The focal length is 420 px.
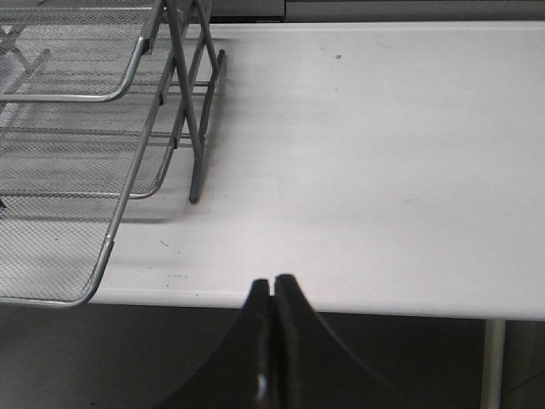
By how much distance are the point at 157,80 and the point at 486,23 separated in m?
0.52

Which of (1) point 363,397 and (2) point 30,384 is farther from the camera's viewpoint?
(2) point 30,384

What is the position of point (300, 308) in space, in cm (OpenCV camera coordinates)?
(0.7, 2.5, 9.3)

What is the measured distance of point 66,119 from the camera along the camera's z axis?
1.843 ft

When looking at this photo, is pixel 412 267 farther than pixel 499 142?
No

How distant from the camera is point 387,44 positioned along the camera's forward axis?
642 mm

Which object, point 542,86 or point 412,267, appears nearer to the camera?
point 412,267

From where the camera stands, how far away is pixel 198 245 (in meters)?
0.45

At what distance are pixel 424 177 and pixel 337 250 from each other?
14.4 cm

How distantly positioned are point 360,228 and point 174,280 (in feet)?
0.67

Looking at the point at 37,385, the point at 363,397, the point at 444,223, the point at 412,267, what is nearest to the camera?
the point at 363,397

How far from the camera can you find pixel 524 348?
80.5 cm

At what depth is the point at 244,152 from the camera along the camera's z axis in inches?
20.74

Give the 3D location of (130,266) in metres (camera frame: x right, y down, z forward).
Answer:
(-0.145, 0.075, 0.439)

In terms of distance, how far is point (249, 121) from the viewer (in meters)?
0.56

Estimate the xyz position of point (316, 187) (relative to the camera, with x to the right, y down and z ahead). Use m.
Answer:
(0.054, -0.008, 0.490)

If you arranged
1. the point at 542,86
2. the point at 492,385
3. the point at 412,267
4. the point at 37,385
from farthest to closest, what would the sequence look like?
1. the point at 37,385
2. the point at 492,385
3. the point at 542,86
4. the point at 412,267

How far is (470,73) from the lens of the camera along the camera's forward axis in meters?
0.59

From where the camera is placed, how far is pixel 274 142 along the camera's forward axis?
53.5 cm

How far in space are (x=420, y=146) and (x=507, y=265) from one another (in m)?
0.17

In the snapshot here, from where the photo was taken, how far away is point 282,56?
2.090ft

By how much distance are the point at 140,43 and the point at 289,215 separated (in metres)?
0.23

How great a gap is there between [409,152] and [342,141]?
81 mm
